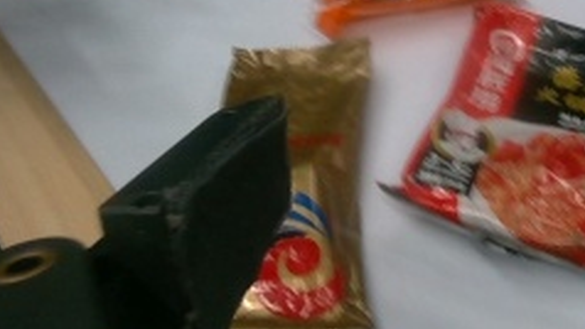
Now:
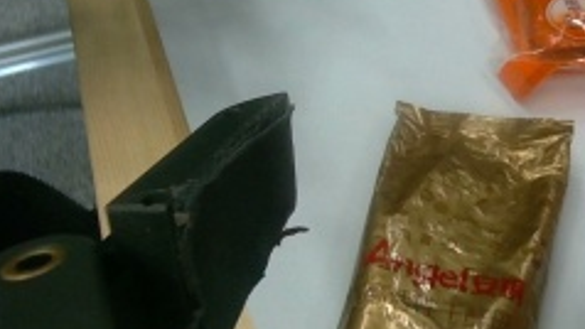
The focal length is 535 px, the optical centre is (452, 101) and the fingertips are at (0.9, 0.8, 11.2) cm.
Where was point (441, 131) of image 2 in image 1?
[272, 64]
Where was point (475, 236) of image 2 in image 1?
[305, 118]
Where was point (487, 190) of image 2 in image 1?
[312, 92]
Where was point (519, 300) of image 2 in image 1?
[338, 145]
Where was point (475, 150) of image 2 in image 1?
[300, 72]
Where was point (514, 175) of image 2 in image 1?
[331, 81]
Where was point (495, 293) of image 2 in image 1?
[320, 143]
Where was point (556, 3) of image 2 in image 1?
out of view
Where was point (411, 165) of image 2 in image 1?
[250, 84]
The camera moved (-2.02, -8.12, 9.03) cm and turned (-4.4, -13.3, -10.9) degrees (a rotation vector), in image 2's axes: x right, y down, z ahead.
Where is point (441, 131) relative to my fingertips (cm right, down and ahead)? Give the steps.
In image 1: (272, 64)
Lens distortion: small
Corrected for the turn = (272, 64) rotated by (4.4, 13.3, 10.9) degrees = (414, 4)
Parallax in y = 4 - 131 = -127 px
Pixels from centre = 4 - 101 = -97 px
Depth = (focal length * move down - pixels from centre * move ahead) / parallax = (535 * (-8.12) - (-97) * 9.03) / (-127) = (-4344.2 - (-875.91)) / (-127) = -3468.29 / (-127) = 27.3 cm
Right of the camera = (x - centre x) * depth / focal length = (441 - 452) * 27.3 / 535 = -0.6 cm
Down from the camera = (y - centre y) * depth / focal length = (131 - 101) * 27.3 / 535 = 1.5 cm
From the fingertips = (right, down, depth) - fingertips = (-0.6, 1.5, 27.3) - (0.9, 0.8, 11.2) = (-1.5, 0.7, 16.1) cm
Would the fingertips close on that exact spot? no
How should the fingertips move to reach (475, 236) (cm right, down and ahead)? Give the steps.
In image 1: (305, 118)
Lens distortion: small
Corrected for the turn = (305, 118) rotated by (4.4, 13.3, 10.9) degrees = (435, 61)
Parallax in y = 61 - 236 = -175 px
Pixels from centre = 61 - 101 = -40 px
Depth = (focal length * move down - pixels from centre * move ahead) / parallax = (535 * (-8.12) - (-40) * 9.03) / (-175) = (-4344.2 - (-361.2)) / (-175) = -3983 / (-175) = 22.8 cm
Right of the camera = (x - centre x) * depth / focal length = (475 - 452) * 22.8 / 535 = 1.0 cm
Down from the camera = (y - centre y) * depth / focal length = (236 - 101) * 22.8 / 535 = 5.8 cm
From the fingertips = (right, down, depth) - fingertips = (1.0, 5.8, 22.8) - (0.9, 0.8, 11.2) = (0.1, 5.0, 11.6) cm
Would the fingertips close on that exact spot? no
